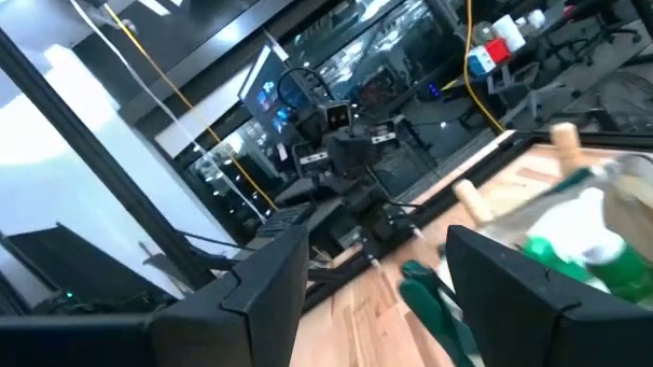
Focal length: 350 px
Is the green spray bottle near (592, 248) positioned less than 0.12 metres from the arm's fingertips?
No.
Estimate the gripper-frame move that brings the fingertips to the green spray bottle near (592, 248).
Right 0.137 metres; down 0.059 metres; forward 0.088 metres.
